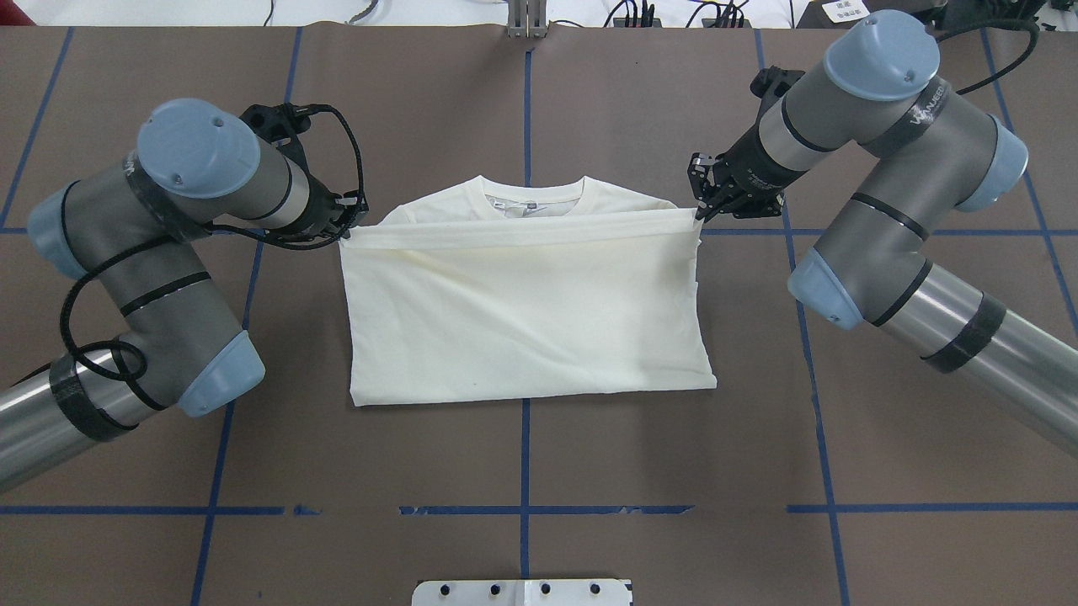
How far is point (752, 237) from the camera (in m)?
0.90
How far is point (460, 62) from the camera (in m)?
1.02
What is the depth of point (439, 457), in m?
0.78
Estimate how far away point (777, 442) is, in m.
0.79
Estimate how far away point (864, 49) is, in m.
0.47
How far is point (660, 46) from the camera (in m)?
1.03
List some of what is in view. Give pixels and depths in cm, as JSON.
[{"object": "grey aluminium frame post", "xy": [526, 18], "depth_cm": 98.9}]
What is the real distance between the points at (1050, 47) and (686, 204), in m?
0.74
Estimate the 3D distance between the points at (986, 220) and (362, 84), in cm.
102.1
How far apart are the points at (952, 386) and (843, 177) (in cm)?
35.0
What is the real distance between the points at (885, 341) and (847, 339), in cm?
5.5
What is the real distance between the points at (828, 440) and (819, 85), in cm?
48.7
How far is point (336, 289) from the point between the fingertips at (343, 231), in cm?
11.2
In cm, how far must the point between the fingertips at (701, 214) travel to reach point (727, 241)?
13.3
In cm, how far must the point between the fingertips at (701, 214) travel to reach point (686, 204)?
14.0
